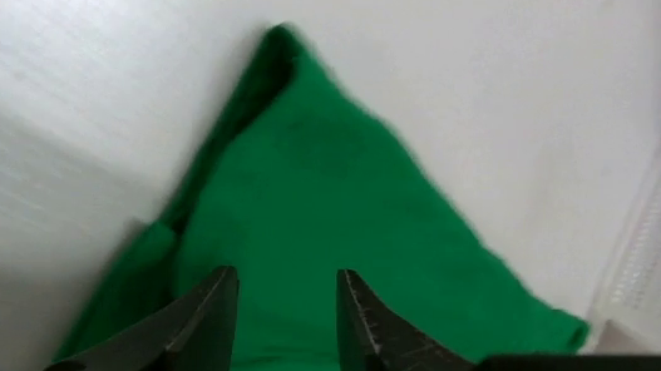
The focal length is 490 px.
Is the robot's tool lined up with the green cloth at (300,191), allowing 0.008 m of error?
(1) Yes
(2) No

(2)

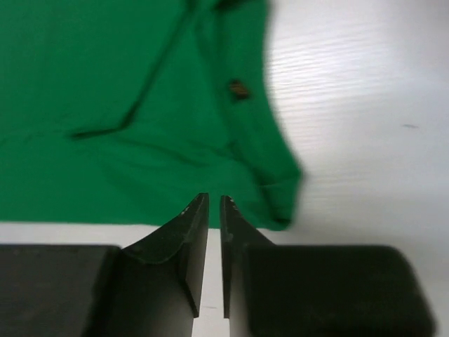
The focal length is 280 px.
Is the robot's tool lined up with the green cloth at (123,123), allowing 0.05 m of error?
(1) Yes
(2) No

(2)

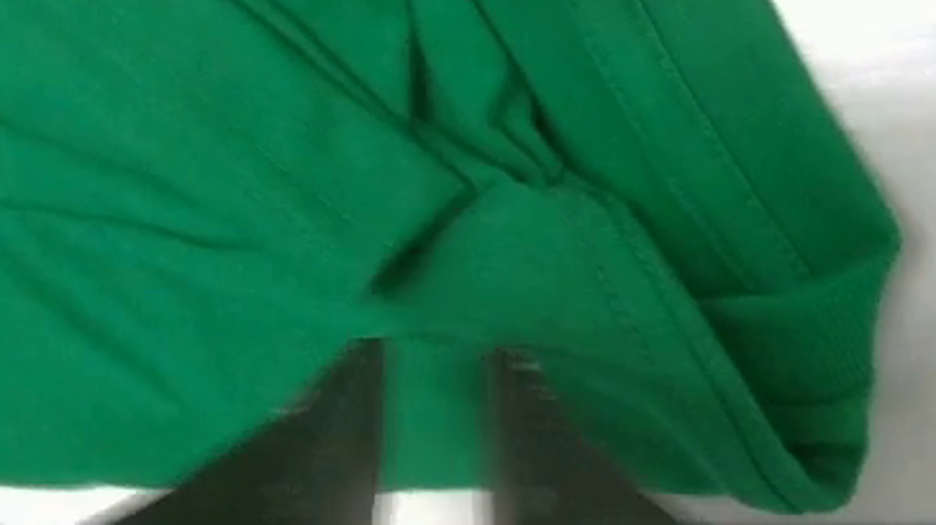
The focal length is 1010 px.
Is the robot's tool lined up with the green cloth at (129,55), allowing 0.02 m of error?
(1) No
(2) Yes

(1)

